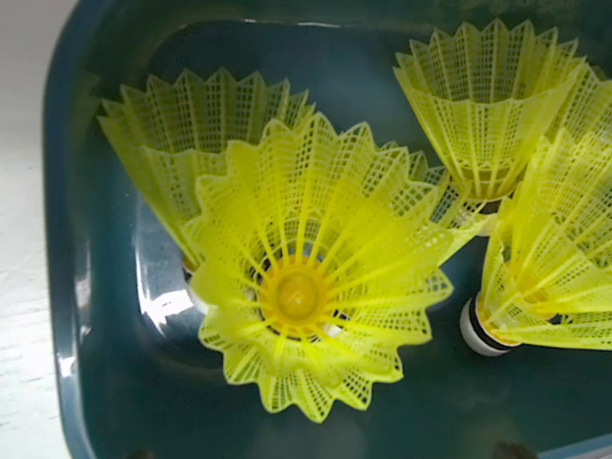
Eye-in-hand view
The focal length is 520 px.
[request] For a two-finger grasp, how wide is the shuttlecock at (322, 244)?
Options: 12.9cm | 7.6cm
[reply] 7.6cm
